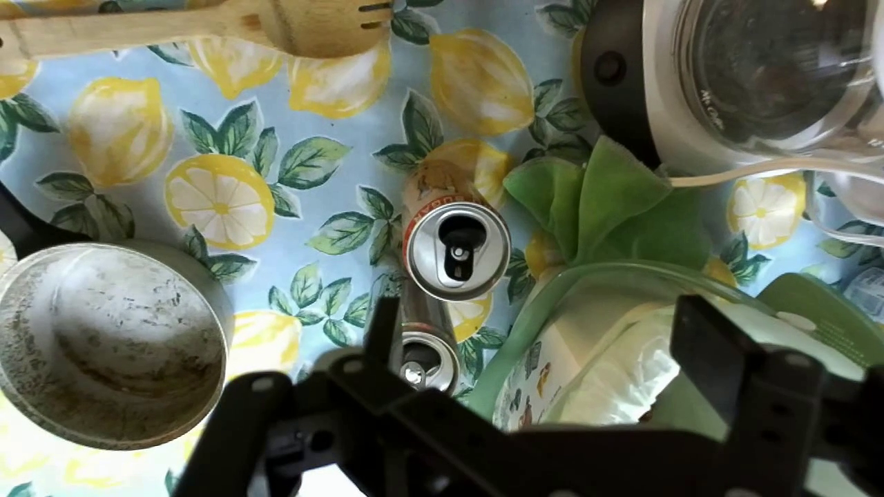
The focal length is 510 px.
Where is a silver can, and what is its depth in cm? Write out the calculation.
Position in the image: (456, 237)
Edges: (405, 231), (507, 231)
Size in pixels = 507 - 405 = 102 px
Physical size ≈ 5.2 cm
Depth = focal length · physical size / size in pixels = 510 · 5.2 / 102 = 26.0 cm
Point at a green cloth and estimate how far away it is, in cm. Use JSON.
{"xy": [612, 211], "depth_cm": 36.9}
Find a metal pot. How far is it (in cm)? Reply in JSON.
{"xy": [118, 309], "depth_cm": 40.6}
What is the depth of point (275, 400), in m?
0.10
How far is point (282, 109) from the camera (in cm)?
36.8
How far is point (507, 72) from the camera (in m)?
0.38
